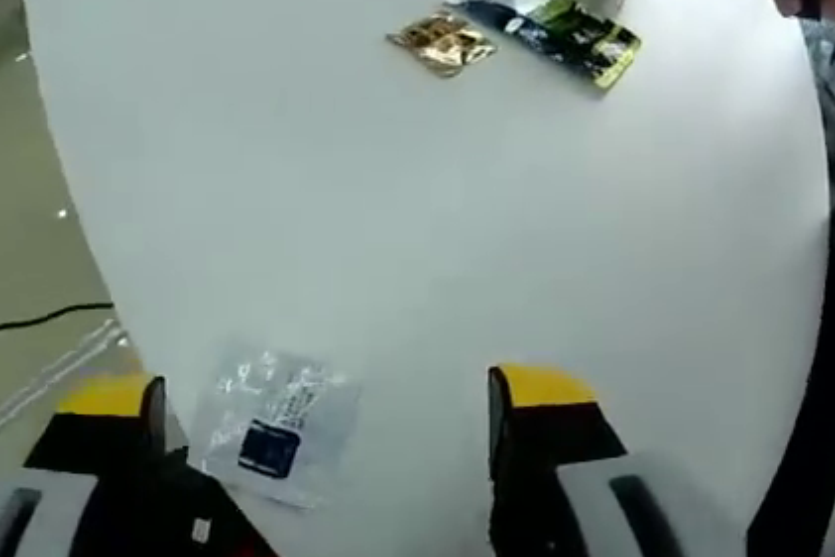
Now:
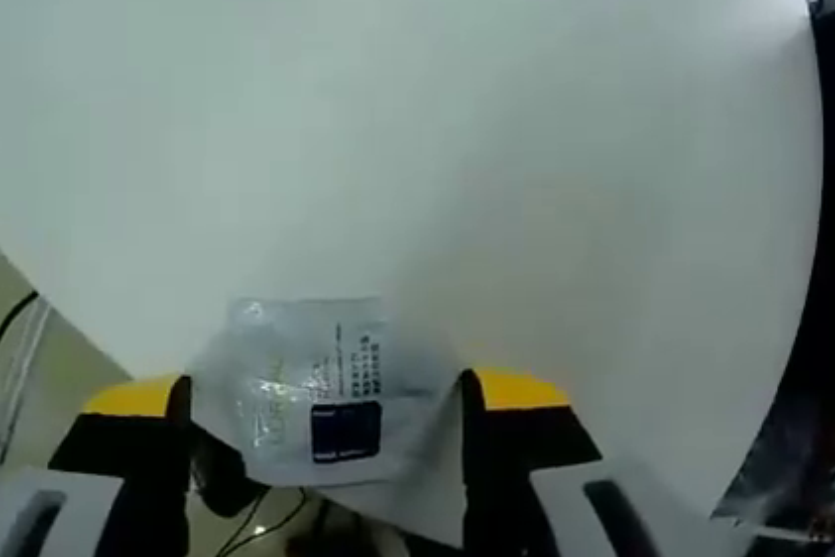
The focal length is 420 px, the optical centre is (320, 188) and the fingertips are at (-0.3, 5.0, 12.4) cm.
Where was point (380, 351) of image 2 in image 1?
[313, 399]
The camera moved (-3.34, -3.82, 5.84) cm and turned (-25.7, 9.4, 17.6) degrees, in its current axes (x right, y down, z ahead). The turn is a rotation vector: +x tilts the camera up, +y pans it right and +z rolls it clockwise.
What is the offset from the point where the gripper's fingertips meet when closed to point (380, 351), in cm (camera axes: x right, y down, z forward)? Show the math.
In image 1: (313, 399)
Lens distortion: too large to triangulate
Depth ≈ 12.2 cm
Right of the camera ≈ 1.8 cm
Down from the camera ≈ 5.1 cm
From the fingertips = (right, down, depth) − fingertips = (1.8, 5.1, 12.2) − (-0.3, 5.0, 12.4) = (2.1, 0.1, -0.2) cm
Between the fingers? maybe
